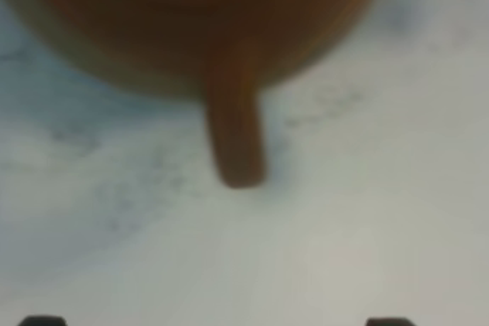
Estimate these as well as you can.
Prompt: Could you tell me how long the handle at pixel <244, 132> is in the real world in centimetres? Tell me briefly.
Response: 3.8 cm.

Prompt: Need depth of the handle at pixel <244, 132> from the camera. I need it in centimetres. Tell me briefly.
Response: Approximately 22.9 cm.

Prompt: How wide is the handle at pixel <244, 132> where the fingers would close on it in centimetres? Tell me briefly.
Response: About 1.4 cm, judging by the image.

